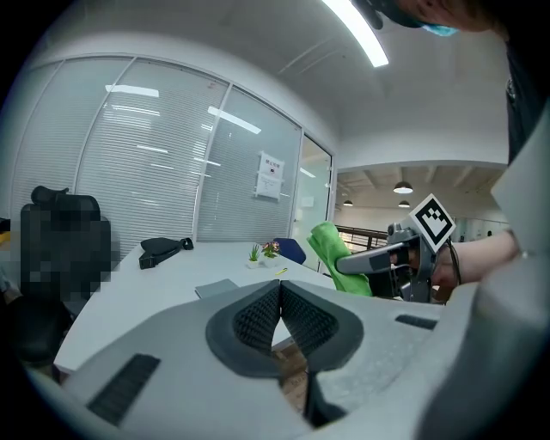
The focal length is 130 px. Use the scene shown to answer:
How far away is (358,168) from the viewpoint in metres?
2.079

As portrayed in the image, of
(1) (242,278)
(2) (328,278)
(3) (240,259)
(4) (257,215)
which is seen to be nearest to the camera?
(1) (242,278)

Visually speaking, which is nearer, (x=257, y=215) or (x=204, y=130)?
(x=204, y=130)

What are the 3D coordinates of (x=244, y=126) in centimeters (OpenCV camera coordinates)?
(-32.9, -92.8, 113.8)

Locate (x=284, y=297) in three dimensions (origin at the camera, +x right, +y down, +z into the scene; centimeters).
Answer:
(0.7, 6.6, 9.7)

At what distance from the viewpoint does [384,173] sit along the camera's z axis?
2.623 m

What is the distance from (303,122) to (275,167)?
3.142 feet

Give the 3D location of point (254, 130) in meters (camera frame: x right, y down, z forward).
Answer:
(-0.234, -0.932, 1.211)

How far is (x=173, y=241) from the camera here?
75.4cm

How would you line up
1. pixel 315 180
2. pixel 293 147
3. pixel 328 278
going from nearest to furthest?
pixel 328 278 < pixel 293 147 < pixel 315 180

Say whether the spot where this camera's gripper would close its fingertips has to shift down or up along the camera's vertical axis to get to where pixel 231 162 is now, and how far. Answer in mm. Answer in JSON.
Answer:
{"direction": "up", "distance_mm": 567}

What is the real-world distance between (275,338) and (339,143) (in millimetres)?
3073

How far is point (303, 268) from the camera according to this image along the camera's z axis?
2.512ft

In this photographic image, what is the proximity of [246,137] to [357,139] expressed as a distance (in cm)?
217.5

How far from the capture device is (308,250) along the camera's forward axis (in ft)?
6.987

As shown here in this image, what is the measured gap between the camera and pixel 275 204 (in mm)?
1485

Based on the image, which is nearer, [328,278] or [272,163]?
[328,278]

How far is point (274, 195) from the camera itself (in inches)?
56.94

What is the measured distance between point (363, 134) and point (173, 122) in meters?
2.906

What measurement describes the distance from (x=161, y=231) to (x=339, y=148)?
3.078 metres

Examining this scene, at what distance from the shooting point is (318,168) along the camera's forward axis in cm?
210.0

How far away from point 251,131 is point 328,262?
4.724 ft

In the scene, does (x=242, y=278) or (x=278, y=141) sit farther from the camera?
(x=278, y=141)

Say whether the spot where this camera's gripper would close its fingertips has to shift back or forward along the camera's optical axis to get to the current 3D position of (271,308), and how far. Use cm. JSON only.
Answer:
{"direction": "back", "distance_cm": 2.2}

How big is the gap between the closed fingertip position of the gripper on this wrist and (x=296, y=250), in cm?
126.9

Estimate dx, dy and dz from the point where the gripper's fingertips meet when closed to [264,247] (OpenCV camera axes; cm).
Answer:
(-8.1, 12.1, 62.6)

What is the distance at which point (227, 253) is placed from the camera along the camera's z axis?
0.846 m
